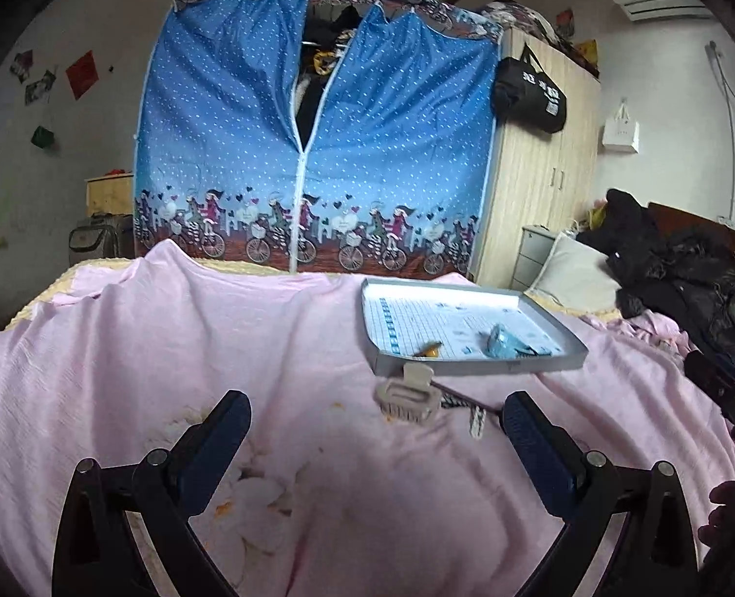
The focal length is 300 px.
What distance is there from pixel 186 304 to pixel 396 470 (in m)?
0.341

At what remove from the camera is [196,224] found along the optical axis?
102.1 cm

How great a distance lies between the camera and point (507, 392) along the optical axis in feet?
1.092

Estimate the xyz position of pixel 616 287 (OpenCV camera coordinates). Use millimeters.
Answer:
(791, -43, 706)

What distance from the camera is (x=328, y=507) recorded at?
0.491ft

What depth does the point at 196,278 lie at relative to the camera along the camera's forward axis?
18.38 inches

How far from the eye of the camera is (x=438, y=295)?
0.575m

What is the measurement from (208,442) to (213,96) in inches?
50.17

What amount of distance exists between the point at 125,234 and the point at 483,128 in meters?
1.642

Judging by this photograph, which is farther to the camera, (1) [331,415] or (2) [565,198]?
(2) [565,198]

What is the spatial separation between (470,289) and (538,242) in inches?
34.23

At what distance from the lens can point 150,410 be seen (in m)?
0.198

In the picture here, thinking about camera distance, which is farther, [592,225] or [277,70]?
[592,225]

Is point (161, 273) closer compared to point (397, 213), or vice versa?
point (161, 273)

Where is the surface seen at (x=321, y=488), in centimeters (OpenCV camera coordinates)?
(-3.0, 12.1, 16.2)

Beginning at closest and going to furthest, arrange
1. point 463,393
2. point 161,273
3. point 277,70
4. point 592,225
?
1. point 463,393
2. point 161,273
3. point 277,70
4. point 592,225

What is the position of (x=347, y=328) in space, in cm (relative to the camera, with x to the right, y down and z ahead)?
(-2.9, 4.4, 42.7)

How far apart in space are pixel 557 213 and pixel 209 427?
1.662m

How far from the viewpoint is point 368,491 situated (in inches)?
6.80

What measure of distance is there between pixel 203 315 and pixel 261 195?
0.782m

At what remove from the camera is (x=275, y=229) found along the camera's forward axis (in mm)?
1076

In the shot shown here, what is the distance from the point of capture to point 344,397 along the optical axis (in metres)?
0.294

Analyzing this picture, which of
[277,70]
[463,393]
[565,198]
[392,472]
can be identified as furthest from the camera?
[565,198]
